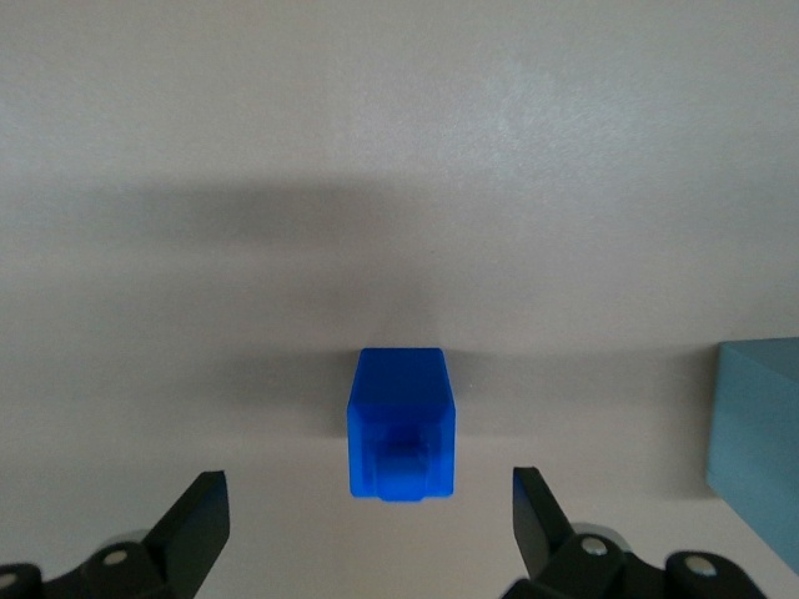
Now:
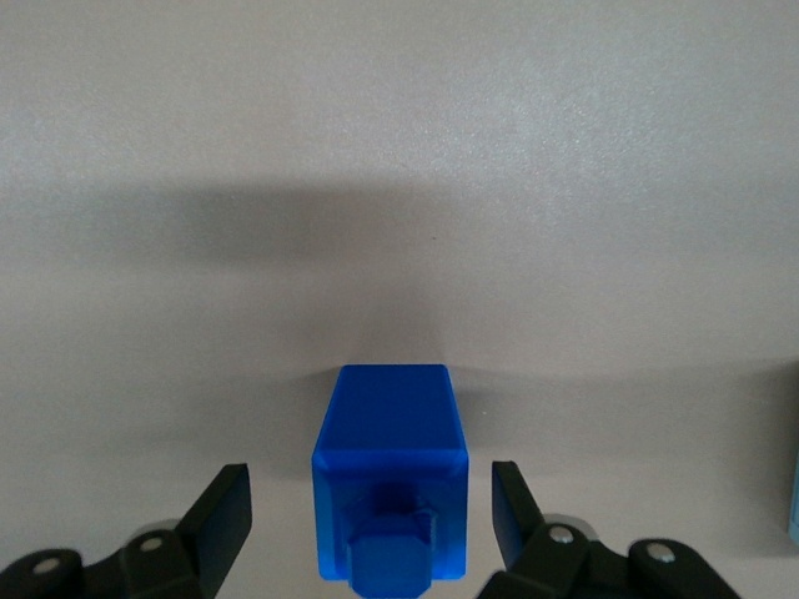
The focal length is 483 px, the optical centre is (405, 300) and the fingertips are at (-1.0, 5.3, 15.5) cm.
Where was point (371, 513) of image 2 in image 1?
[389, 446]
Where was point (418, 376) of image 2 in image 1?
[420, 355]
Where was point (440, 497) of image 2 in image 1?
[435, 435]
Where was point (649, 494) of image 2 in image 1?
[596, 451]
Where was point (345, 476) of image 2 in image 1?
[370, 419]
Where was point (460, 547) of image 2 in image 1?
[448, 472]
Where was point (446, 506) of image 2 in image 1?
[439, 443]
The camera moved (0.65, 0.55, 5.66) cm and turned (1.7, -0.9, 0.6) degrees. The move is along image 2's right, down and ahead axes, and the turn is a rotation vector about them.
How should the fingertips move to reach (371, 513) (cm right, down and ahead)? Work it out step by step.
Same point in image 1: (389, 446)
Lens distortion: small
Corrected for the turn = (389, 446) rotated by (-1.7, 0.9, -0.6) degrees = (398, 462)
Parallax in y = 462 - 513 = -51 px
Pixels from centre = 462 - 300 = 162 px
Depth = (focal length · move down - pixels from centre · move ahead) / parallax = (483 · 0.55 - 162 · 5.66) / (-51) = (265.65 - 916.92) / (-51) = -651.27 / (-51) = 12.8 cm
Right of the camera = (x - centre x) · depth / focal length = (371 - 405) · 12.8 / 483 = -0.9 cm
Down from the camera = (y - centre y) · depth / focal length = (513 - 300) · 12.8 / 483 = 5.6 cm
Offset = (right, down, depth) - fingertips = (-0.9, 5.6, 12.8) - (-1.0, 5.3, 15.5) = (0.1, 0.3, -2.7) cm
If I closed now, would that point be between the fingertips? maybe
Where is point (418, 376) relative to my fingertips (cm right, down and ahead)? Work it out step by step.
Same point in image 1: (420, 355)
Lens distortion: small
Corrected for the turn = (420, 355) rotated by (-1.7, 0.9, -0.6) degrees = (428, 369)
Parallax in x = 428 - 418 = 10 px
Pixels from centre = 428 - 405 = 23 px
Depth = (focal length · move right - pixels from centre · move ahead) / parallax = (483 · 0.65 - 23 · 5.66) / 10 = (313.95 - 130.18) / 10 = 183.77 / 10 = 18.4 cm
Right of the camera = (x - centre x) · depth / focal length = (418 - 405) · 18.4 / 483 = 0.5 cm
Down from the camera = (y - centre y) · depth / focal length = (376 - 300) · 18.4 / 483 = 2.9 cm
Offset = (right, down, depth) - fingertips = (0.5, 2.9, 18.4) - (-1.0, 5.3, 15.5) = (1.5, -2.4, 2.9) cm
If I closed now, would that point be between the fingertips? no
